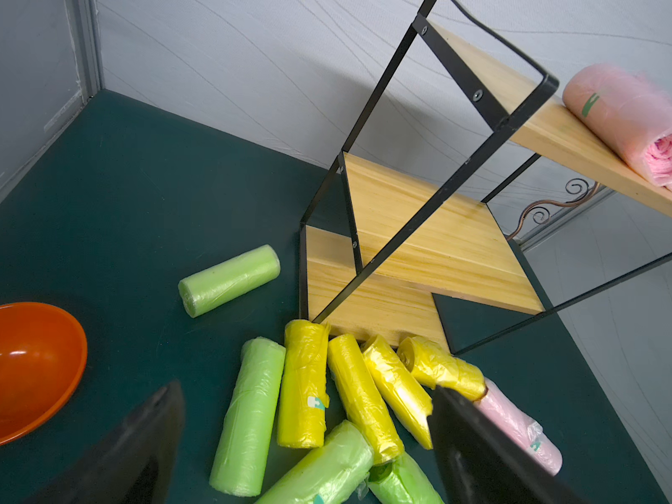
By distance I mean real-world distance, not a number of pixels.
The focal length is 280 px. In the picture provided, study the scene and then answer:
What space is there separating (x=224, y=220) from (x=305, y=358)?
255 mm

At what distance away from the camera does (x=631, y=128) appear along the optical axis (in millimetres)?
264

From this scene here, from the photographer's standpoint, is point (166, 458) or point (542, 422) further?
point (542, 422)

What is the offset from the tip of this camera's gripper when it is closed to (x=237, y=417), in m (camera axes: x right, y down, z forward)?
(-0.095, 0.115, 0.197)

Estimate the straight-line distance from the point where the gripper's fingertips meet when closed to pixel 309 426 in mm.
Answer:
253

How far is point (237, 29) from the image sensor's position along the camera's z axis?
1.582ft

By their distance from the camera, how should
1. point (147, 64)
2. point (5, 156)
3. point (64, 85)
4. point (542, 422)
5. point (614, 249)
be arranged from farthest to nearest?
1. point (614, 249)
2. point (542, 422)
3. point (147, 64)
4. point (64, 85)
5. point (5, 156)

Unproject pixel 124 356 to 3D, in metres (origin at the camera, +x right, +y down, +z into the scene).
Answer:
(-0.240, 0.111, 0.300)

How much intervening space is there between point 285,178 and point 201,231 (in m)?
0.22

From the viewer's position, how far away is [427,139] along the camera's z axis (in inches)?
26.27

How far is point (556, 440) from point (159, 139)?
871mm

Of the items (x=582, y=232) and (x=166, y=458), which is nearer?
(x=166, y=458)

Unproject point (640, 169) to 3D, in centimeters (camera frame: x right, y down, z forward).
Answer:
(25.3, -6.5, 26.3)

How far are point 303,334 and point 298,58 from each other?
1.551 ft

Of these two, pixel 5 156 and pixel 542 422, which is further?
pixel 542 422

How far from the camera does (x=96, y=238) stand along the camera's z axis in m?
0.35

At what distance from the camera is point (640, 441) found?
638 millimetres

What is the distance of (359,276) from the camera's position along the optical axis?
30.0 centimetres

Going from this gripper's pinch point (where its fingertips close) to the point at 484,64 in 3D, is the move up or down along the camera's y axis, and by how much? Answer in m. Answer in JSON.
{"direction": "up", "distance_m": 0.205}

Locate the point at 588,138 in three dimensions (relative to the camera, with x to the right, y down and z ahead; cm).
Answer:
(22.3, -9.5, 27.3)

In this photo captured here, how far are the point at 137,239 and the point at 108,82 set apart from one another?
380mm

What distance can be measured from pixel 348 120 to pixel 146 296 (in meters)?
0.50

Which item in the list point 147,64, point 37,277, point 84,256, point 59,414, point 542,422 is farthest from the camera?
point 542,422

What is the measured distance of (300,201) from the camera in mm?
577

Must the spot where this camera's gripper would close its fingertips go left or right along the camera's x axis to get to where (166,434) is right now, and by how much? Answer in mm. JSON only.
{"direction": "left", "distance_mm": 42}

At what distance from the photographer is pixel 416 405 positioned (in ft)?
1.29

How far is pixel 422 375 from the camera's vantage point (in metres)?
0.43
